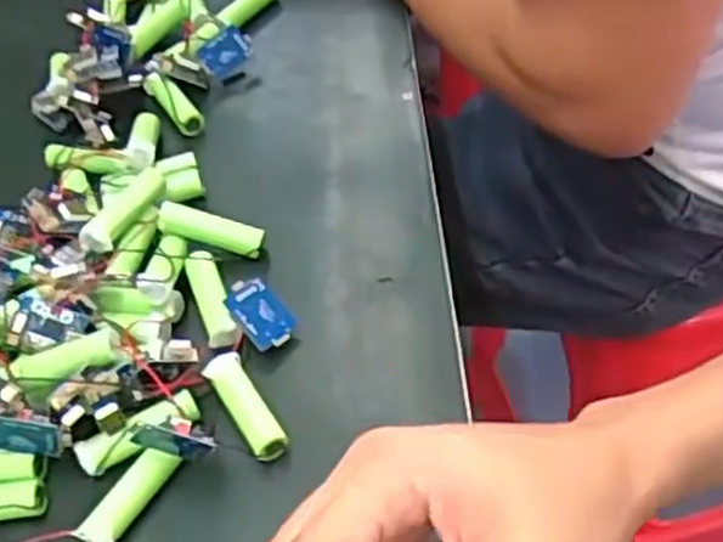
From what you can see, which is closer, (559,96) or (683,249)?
(559,96)

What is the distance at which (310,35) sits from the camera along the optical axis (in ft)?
1.834

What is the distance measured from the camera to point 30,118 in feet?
1.722

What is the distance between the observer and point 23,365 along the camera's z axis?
0.364 metres

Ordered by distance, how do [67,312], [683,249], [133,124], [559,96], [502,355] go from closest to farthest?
[67,312] < [559,96] < [133,124] < [683,249] < [502,355]

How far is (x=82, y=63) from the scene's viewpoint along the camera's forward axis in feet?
1.609

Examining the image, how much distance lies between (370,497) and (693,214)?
0.441 metres

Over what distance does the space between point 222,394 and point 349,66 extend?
0.236 meters

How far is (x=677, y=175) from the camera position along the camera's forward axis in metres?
0.595

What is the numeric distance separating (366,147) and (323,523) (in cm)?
27.4

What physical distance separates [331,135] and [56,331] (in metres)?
0.187

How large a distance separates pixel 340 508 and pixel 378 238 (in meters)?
0.208

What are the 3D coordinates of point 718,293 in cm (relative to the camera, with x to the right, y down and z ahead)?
(27.6, 1.7, 67.4)

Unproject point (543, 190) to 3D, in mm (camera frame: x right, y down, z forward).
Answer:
(133, -59, 644)

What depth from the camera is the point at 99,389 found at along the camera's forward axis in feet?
1.165

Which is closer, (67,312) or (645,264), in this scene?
(67,312)

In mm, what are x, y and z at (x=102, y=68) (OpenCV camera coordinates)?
(-142, -111, 495)

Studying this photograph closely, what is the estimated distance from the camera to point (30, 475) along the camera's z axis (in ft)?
1.200

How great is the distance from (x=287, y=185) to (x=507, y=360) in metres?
0.695

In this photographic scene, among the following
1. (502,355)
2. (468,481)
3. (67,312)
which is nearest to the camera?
(468,481)

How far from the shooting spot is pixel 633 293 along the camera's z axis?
677mm

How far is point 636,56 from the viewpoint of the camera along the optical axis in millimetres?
415

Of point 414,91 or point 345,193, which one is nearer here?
point 345,193
